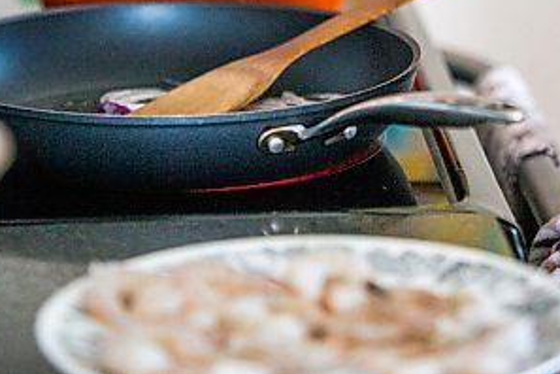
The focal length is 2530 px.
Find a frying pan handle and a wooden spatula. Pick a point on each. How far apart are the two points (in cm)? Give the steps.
Frying pan handle: at (395, 114), depth ~ 151.9 cm
Wooden spatula: at (281, 57), depth ~ 167.9 cm
Gap across the image ~ 7.3 cm
Depth gap = 167.9 - 151.9 = 16.0 cm
Straight-line distance = sqrt(gap across the image**2 + depth gap**2) = sqrt(7.3**2 + 16.0**2) = 17.6 cm
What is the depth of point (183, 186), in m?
1.53
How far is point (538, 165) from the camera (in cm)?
178.1
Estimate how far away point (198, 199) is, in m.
1.55
